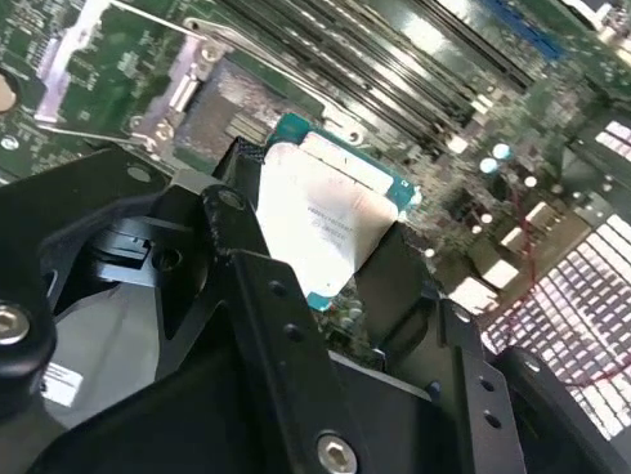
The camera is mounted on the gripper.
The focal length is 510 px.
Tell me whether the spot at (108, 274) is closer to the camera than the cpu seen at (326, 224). yes
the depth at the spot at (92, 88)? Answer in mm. 244mm
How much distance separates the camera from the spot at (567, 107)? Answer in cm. 26.4cm
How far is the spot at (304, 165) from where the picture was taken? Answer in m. 0.143m
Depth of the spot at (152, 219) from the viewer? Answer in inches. 4.1in
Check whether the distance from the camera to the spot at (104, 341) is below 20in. yes
